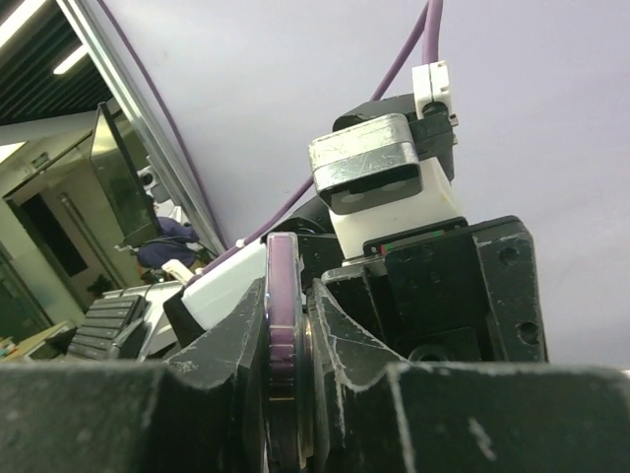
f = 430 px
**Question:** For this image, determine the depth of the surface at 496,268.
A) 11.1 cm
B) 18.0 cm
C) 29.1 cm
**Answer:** B

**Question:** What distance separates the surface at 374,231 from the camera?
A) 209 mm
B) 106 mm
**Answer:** A

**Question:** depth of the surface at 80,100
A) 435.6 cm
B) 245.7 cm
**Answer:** A

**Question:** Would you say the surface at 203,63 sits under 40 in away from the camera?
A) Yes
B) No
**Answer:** A

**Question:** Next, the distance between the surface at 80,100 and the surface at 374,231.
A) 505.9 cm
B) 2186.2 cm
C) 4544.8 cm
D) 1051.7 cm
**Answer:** A

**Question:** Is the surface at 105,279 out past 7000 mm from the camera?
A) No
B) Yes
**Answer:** A

